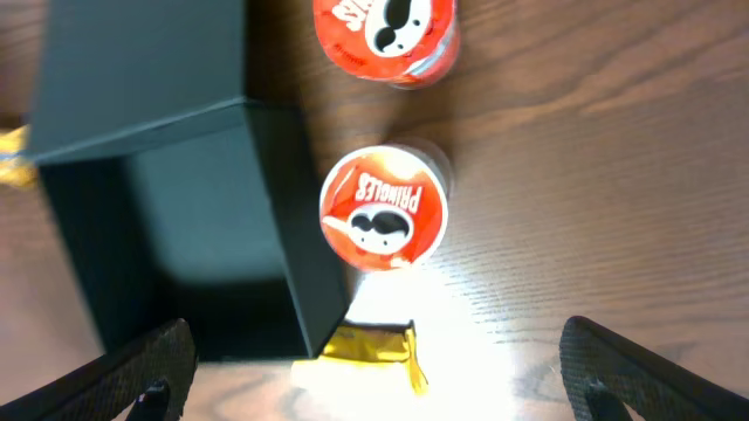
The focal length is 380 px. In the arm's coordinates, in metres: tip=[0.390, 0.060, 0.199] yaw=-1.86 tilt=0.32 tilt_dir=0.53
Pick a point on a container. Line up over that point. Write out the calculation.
Container: at (386, 186)
Spot straight below the gripper: (422, 229)
Gap right in the picture ≈ -0.019 m
Gap up in the picture ≈ 0.022 m
Picture right, in the arm's axes = (cos(yaw), sin(yaw)) = (cos(-1.86), sin(-1.86)) = (-0.285, -0.958)
Picture up, in the arm's axes = (-sin(yaw), cos(yaw)) = (0.958, -0.285)
Move = gap right · picture right + gap up · picture up = -0.019 · (-0.285, -0.958) + 0.022 · (0.958, -0.285) = (0.026, 0.012) m
Goal = tip + move = (0.390, 0.060) + (0.026, 0.012) = (0.416, 0.072) m
Distance to move = √(0.026² + 0.012²) = 0.029 m
Lined up before moving (within 0.02 m)? 0.029 ≥ 0.02, so no
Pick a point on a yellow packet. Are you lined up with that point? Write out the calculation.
Yellow packet: at (368, 352)
Spot straight below the gripper: (422, 229)
Gap right in the picture ≈ -0.050 m
Gap up in the picture ≈ -0.131 m
Picture right, in the arm's axes = (cos(yaw), sin(yaw)) = (cos(-1.86), sin(-1.86)) = (-0.285, -0.958)
Picture up, in the arm's axes = (-sin(yaw), cos(yaw)) = (0.958, -0.285)
Move = gap right · picture right + gap up · picture up = -0.050 · (-0.285, -0.958) + (-0.131) · (0.958, -0.285) = (-0.111, 0.085) m
Goal = tip + move = (0.390, 0.060) + (-0.111, 0.085) = (0.279, 0.145) m
Distance to move = √((-0.111)² + 0.085²) = 0.140 m
Lined up (within 0.02 m)? 0.140 ≥ 0.02, so no
